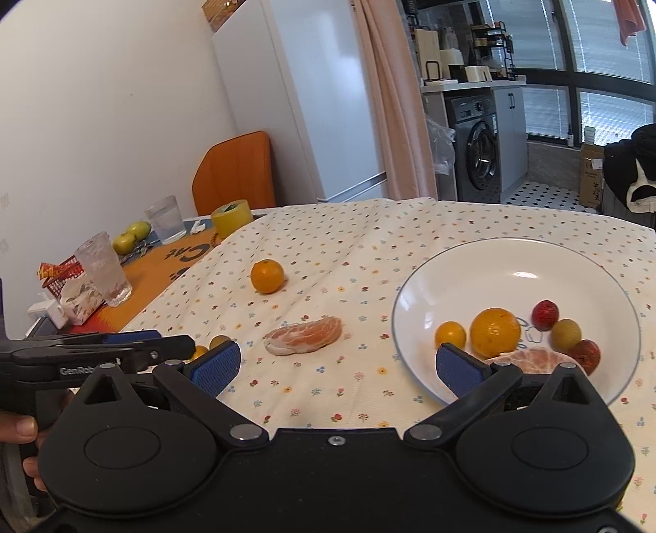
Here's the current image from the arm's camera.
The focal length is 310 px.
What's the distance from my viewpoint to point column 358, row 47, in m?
0.941m
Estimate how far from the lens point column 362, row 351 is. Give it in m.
0.253m
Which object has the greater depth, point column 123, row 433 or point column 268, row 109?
point column 268, row 109
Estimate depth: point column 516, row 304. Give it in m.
0.240m
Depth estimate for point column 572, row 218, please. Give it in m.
0.343m
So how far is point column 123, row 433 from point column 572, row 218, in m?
0.501m
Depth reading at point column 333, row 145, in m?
1.010m
